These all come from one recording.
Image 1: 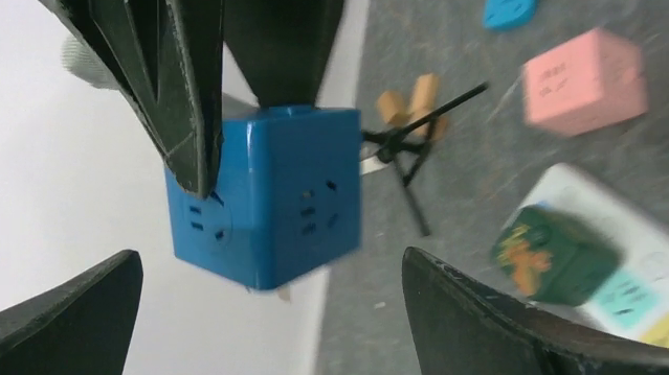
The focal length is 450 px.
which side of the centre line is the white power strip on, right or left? right
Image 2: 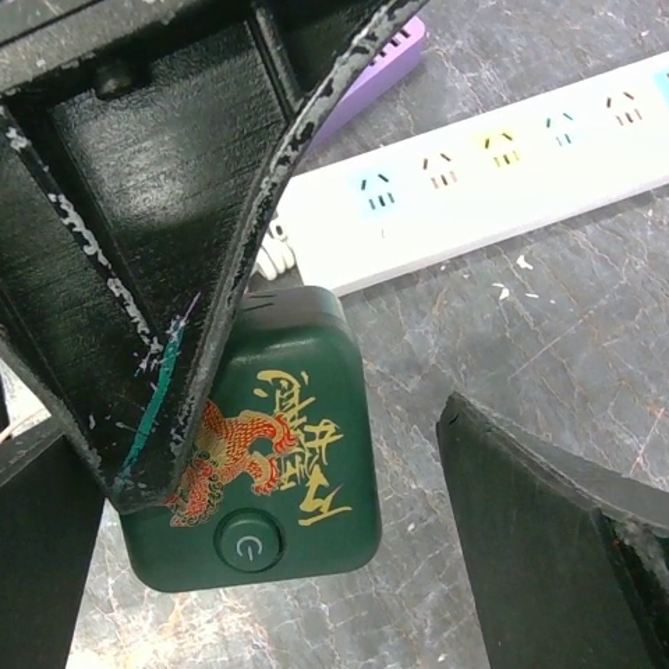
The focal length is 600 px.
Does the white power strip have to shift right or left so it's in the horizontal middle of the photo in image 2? left
